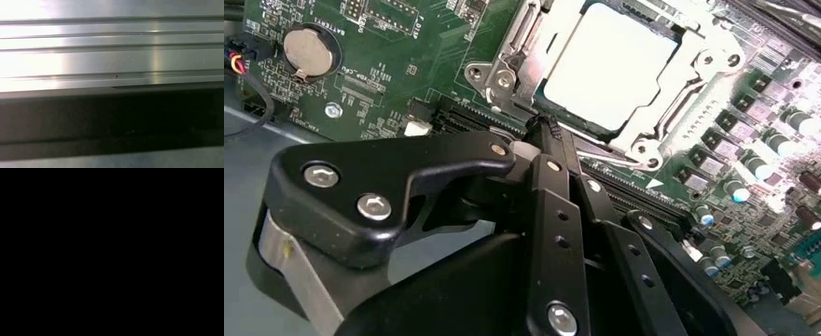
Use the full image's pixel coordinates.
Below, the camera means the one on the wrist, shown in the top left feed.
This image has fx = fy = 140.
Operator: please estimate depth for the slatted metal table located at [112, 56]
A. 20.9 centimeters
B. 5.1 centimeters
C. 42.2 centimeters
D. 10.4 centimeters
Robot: A. 20.9 centimeters
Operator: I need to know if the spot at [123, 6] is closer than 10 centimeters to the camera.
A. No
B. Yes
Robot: A. No
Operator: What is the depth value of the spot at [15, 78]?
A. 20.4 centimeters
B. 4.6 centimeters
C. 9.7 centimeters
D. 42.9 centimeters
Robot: A. 20.4 centimeters
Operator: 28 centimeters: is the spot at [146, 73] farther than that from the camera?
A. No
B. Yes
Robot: A. No
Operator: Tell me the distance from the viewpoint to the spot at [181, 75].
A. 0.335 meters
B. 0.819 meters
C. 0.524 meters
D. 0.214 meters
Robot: D. 0.214 meters
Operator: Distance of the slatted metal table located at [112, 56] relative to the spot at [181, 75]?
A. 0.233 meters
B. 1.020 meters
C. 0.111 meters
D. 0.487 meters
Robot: C. 0.111 meters
